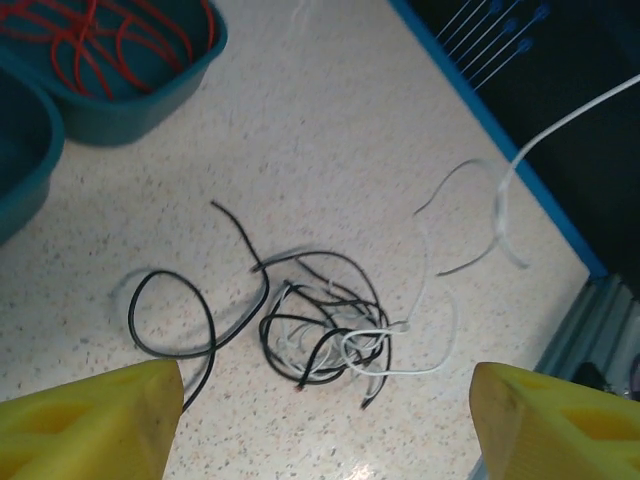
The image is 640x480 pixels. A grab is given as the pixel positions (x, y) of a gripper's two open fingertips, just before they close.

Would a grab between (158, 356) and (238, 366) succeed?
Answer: Yes

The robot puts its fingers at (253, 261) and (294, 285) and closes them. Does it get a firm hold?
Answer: No

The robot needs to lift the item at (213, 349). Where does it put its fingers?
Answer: [[219, 321], [249, 344]]

